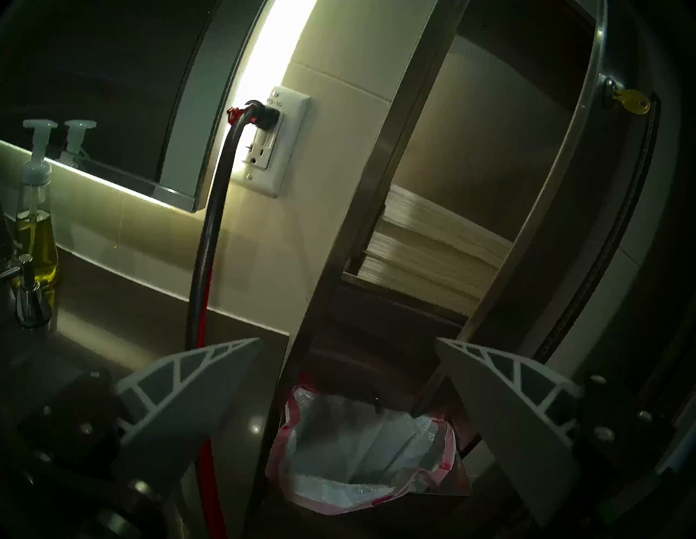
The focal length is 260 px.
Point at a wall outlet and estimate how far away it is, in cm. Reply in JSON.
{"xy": [267, 160], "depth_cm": 29.2}
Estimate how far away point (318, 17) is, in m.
0.249
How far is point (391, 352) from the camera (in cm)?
49.3
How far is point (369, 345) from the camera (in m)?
0.486
